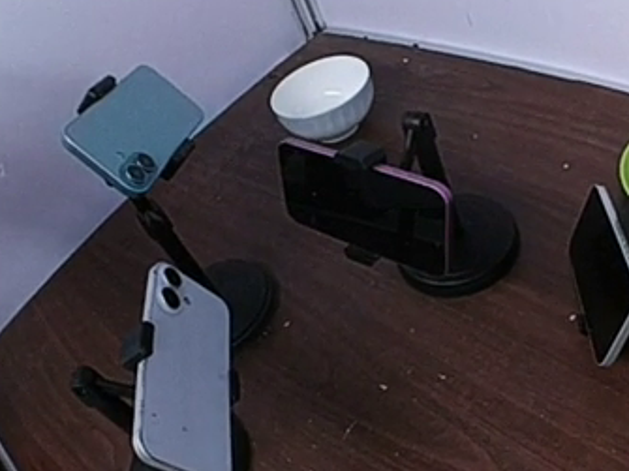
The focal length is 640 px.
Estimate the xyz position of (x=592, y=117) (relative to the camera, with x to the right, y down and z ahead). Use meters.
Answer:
(0.285, -0.129, 0.614)

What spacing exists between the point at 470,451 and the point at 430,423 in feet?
0.130

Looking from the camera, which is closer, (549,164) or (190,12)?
(549,164)

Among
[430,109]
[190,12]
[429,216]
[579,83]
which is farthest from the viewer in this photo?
[190,12]

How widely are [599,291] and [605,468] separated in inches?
4.97

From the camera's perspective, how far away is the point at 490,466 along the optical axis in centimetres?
41.2

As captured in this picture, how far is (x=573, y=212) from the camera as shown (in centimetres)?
53.7

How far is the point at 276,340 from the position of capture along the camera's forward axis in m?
0.566

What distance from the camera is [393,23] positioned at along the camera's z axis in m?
0.872

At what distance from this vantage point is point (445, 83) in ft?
2.441

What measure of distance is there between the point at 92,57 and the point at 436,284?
56.2cm

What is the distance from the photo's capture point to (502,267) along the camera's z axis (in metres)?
0.518

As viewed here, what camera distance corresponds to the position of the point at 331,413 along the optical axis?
493mm

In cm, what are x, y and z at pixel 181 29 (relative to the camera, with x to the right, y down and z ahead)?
(-19.7, -29.4, 87.4)

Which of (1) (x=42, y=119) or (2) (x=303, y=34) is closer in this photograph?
(1) (x=42, y=119)

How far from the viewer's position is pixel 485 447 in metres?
0.423

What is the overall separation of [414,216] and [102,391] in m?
0.237

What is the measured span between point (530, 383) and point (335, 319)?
0.184m

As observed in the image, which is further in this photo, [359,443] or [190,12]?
[190,12]

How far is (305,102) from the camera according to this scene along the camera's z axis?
0.752 m

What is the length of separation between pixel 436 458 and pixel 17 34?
685 millimetres

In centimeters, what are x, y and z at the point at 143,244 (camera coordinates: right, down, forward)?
(-20.4, 0.9, 74.6)

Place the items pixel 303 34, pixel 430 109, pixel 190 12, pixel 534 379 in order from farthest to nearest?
pixel 303 34
pixel 190 12
pixel 430 109
pixel 534 379
